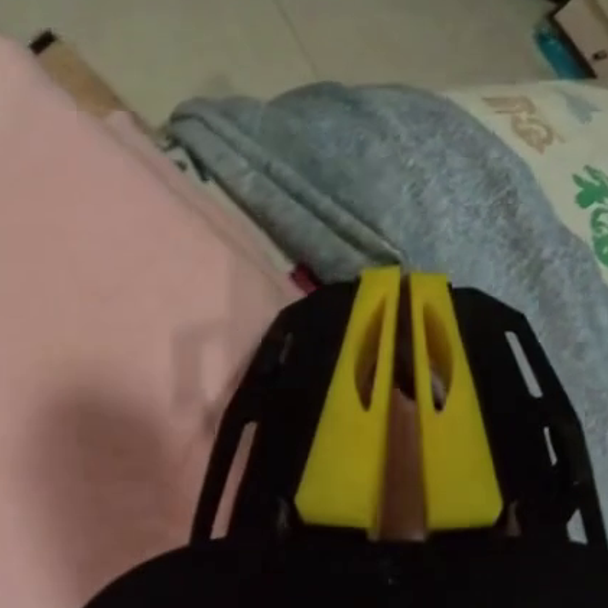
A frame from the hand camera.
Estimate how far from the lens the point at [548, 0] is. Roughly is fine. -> 64 inches.
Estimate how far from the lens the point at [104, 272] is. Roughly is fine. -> 6 inches.
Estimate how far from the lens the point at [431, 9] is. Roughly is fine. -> 51 inches.
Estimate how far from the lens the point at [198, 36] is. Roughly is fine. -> 39 inches.
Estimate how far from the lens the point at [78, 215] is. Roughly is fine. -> 6 inches.
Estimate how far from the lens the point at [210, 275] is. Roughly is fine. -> 7 inches.
